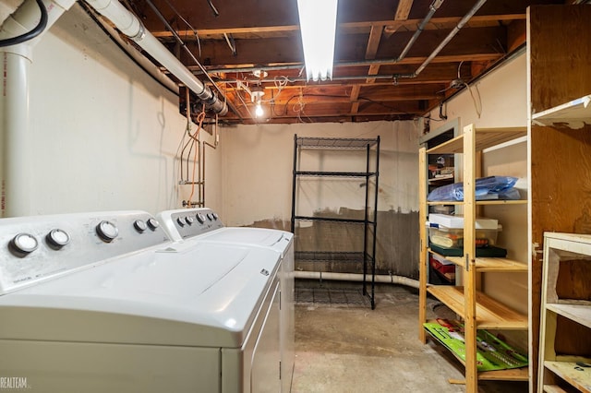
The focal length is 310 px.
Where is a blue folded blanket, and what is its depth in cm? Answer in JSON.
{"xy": [481, 190], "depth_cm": 181.2}
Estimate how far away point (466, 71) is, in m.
2.254
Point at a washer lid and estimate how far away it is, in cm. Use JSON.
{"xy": [251, 237], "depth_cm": 152.3}
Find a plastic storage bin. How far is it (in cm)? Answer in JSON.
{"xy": [454, 231], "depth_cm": 203.1}
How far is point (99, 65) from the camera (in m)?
1.498
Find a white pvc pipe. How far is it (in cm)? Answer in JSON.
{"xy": [355, 278], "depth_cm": 309.1}
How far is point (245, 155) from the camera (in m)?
3.266
